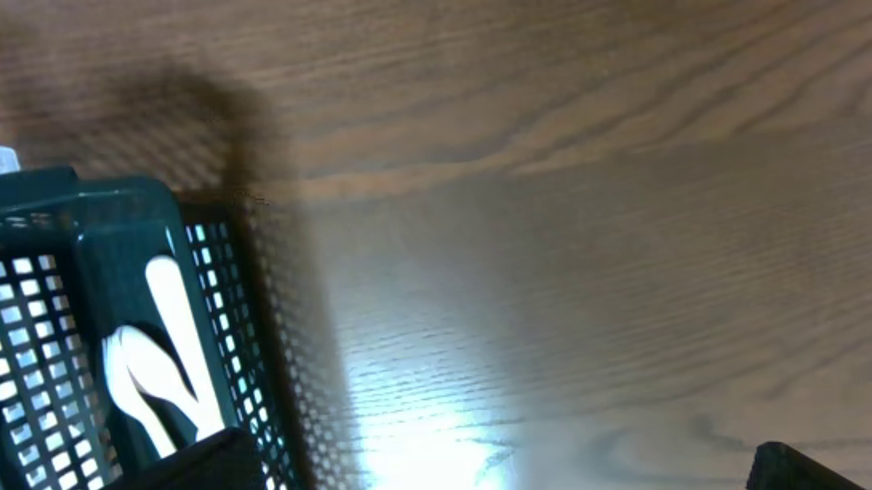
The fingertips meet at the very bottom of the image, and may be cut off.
How far are the gripper fingertips from the white plastic spoon at pixel 164,279?
Answer:
roughly 30.5 cm
